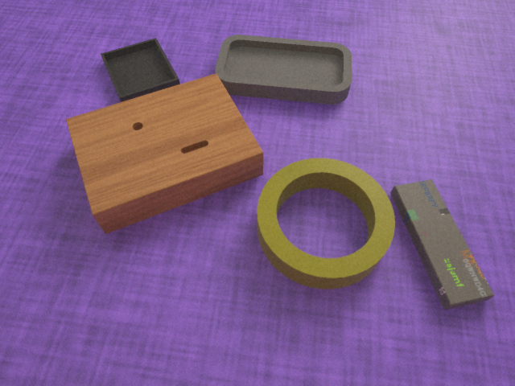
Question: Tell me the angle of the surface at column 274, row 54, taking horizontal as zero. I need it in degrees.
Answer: 0

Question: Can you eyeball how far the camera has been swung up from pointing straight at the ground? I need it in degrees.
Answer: 32

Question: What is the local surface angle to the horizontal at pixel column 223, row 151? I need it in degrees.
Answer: 0

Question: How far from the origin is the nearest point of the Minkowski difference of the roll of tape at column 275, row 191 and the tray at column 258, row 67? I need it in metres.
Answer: 0.088

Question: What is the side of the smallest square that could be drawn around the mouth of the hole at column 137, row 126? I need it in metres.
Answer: 0.009

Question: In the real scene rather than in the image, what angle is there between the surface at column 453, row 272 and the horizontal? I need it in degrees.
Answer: 0

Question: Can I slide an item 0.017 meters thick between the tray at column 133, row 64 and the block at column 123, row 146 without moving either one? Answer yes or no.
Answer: Yes.

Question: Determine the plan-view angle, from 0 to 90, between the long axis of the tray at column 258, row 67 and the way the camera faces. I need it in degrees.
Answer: 83

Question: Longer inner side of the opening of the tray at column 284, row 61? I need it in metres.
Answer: 0.121

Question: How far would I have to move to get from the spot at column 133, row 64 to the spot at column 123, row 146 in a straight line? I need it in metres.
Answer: 0.141

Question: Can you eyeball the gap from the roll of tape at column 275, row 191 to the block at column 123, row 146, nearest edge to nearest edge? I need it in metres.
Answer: 0.018

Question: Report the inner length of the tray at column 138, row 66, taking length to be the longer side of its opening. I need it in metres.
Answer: 0.068

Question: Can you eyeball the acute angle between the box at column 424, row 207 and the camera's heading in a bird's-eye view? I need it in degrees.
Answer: 12

